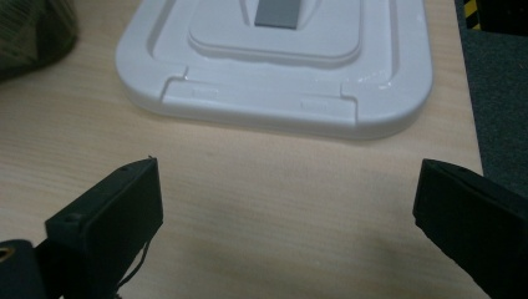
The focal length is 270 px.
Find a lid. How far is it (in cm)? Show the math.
Location: (274, 94)
Edges: (117, 69), (431, 69)
Size in the image = 431 - 117 = 314 px
Physical size ≈ 15.9 cm
Distance = focal length × physical size / size in the image = 270 × 15.9 / 314 = 13.7 cm
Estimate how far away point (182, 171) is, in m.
0.125
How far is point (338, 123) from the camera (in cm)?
12.5
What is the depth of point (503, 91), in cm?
92.3
